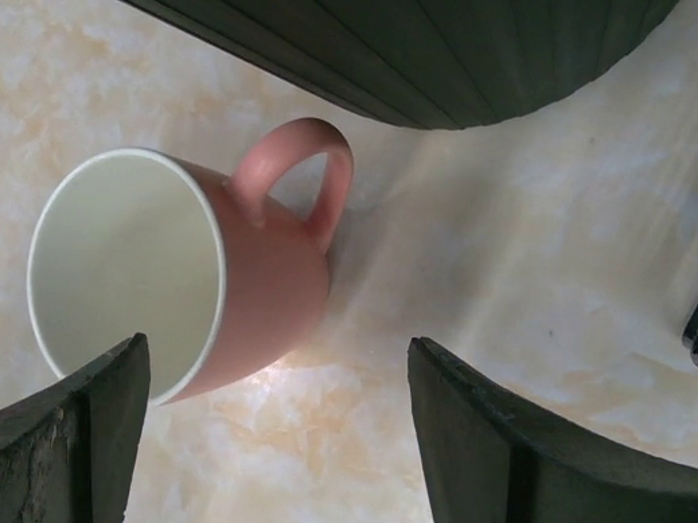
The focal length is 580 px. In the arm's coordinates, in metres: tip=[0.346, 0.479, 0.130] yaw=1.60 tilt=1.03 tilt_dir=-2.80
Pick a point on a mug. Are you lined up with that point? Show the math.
Mug: at (172, 258)
Spot straight below the gripper: (398, 339)
Error right in the picture ≈ -0.082 m
Error up in the picture ≈ 0.032 m
Picture right, in the arm's axes = (cos(yaw), sin(yaw)) = (cos(1.60), sin(1.60)) = (-0.029, 1.000)
Picture up, in the arm's axes = (-sin(yaw), cos(yaw)) = (-1.000, -0.029)
Move = error right × picture right + error up × picture up = -0.082 × (-0.029, 1.000) + 0.032 × (-1.000, -0.029) = (-0.030, -0.083) m
New position = tip + move = (0.346, 0.479) + (-0.030, -0.083) = (0.316, 0.396) m
Length of the move = √((-0.030)² + (-0.083)²) = 0.088 m
Lined up (within 0.02 m)? 0.088 ≥ 0.02, so no
